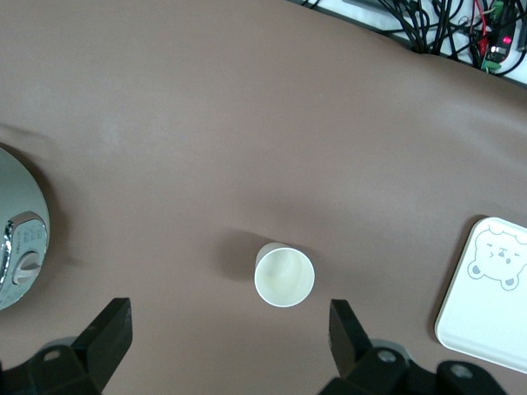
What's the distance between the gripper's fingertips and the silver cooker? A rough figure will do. 33 centimeters
